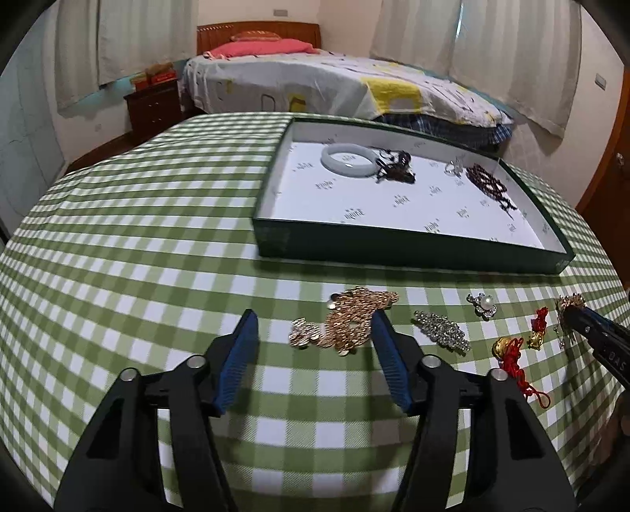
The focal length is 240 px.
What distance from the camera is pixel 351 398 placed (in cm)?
10.9

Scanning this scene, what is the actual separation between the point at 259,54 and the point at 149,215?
1.949 m

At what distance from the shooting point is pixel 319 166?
0.836 feet

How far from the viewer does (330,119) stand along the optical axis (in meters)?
0.279

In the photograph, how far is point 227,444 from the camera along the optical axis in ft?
0.284

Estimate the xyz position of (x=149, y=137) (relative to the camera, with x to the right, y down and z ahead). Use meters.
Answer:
(-1.372, -0.970, 1.493)

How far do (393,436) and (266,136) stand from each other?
0.370 metres

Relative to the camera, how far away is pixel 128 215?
19.0cm

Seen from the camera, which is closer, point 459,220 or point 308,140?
point 459,220

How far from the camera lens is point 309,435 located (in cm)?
9.5

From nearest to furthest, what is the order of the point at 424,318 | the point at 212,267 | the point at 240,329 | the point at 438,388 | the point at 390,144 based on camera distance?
1. the point at 438,388
2. the point at 240,329
3. the point at 424,318
4. the point at 212,267
5. the point at 390,144

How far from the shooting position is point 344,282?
0.519ft

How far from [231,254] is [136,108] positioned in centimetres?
206.1

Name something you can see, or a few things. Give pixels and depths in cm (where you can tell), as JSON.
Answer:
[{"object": "crystal brooch", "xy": [441, 335], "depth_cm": 13.2}, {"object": "pale bangle", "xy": [349, 160]}, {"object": "green tray", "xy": [394, 252], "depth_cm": 15.8}, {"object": "dark knot pendant", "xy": [396, 169], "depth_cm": 25.0}, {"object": "ring", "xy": [455, 167]}, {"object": "pearl flower pin", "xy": [484, 305], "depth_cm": 14.4}]

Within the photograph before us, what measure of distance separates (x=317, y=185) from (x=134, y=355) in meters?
0.210

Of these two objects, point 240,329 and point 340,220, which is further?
point 340,220

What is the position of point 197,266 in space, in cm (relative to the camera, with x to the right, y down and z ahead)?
(-8.4, 0.8, 15.8)

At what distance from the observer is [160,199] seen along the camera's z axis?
207 mm
